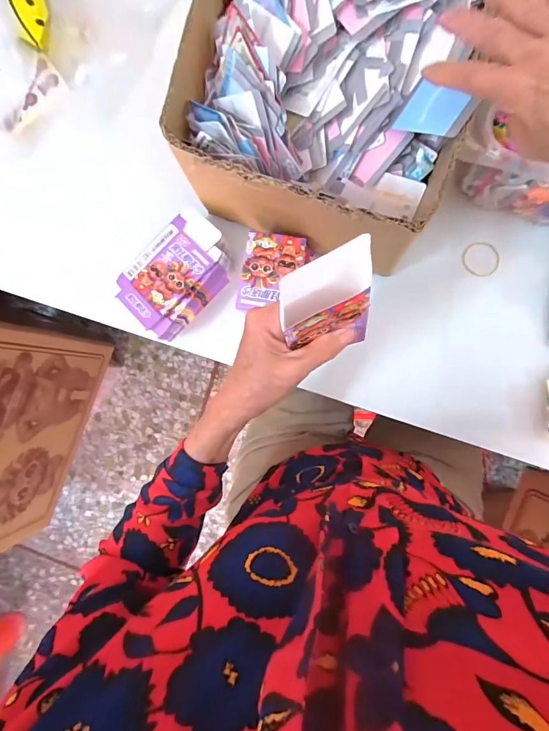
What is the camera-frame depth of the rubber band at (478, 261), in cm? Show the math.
Edges: (461, 259), (500, 259)
True size across the line of sight ≈ 4.9 cm
Apparent size = 500 − 461 = 39 px
Focal length ≈ 370 px
Depth = focal length × true size ÷ apparent size = 370 × 4.9 ÷ 39 = 46.5 cm
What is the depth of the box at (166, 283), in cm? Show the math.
Edges: (220, 231), (136, 319)
True size across the line of sight ≈ 15.2 cm
Apparent size = √((220 − 136)² + (319 − 231)²) = 122 px
Depth = focal length × true size ÷ apparent size = 370 × 15.2 ÷ 122 = 46.1 cm
